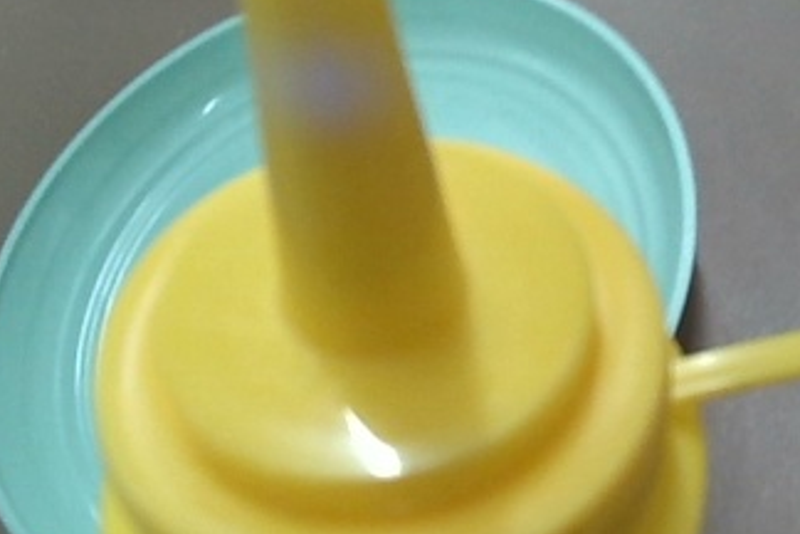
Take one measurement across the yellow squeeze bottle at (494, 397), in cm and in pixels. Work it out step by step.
Actual span ≈ 5.3 cm
Edges: (117, 308), (701, 446)
Span in the image = sqrt((701 - 117)^2 + (446 - 308)^2) = 600 px
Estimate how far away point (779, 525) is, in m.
0.21
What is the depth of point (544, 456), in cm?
7.1
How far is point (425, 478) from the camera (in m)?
0.07
